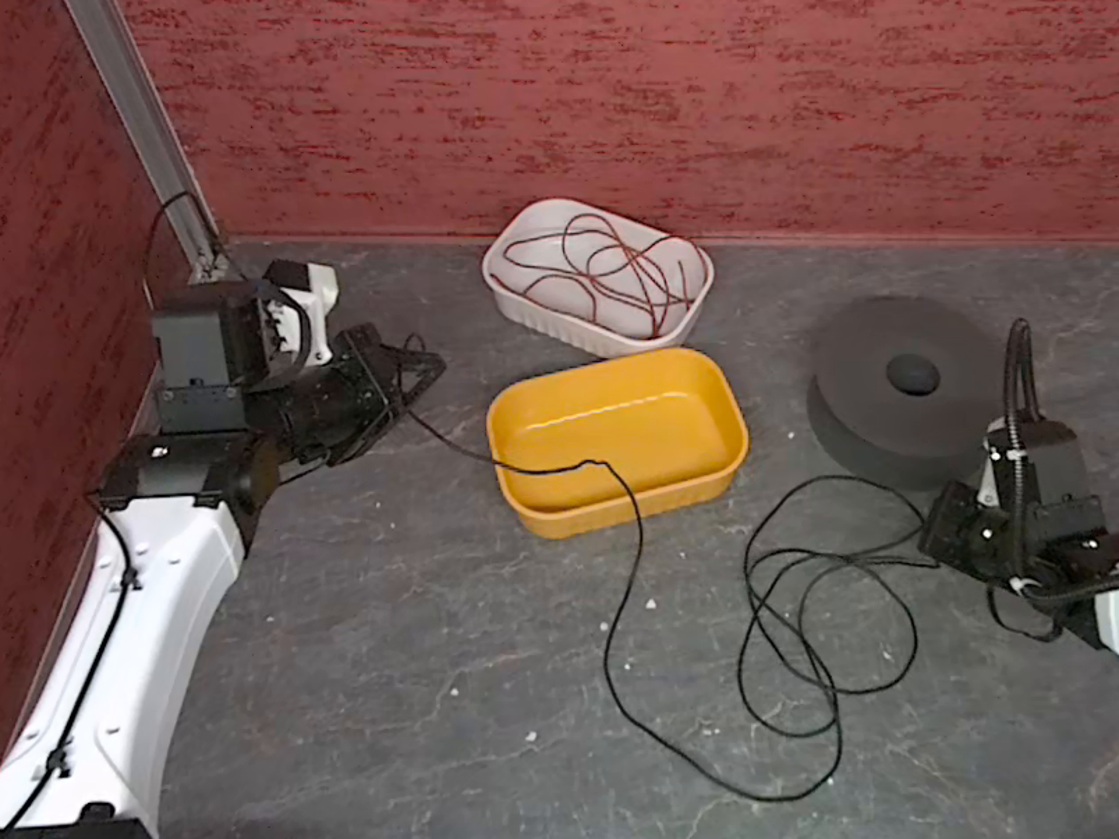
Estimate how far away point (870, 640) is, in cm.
92.7
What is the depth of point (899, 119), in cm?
112.1
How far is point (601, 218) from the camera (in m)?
1.189
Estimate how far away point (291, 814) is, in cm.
83.1
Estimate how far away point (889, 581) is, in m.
0.960
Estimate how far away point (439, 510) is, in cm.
101.1
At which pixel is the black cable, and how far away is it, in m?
(719, 788), 0.837 m
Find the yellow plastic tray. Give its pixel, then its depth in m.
(670, 427), 1.068 m
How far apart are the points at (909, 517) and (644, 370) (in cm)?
30.6
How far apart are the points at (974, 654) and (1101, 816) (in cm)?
15.7
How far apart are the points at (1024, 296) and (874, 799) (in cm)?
61.9
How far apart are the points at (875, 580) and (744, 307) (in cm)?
36.1
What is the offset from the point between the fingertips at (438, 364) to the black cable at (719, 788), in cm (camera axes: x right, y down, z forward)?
22.6, 35.2, 3.6
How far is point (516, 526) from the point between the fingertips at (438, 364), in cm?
25.1
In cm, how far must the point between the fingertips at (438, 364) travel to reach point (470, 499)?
26.2
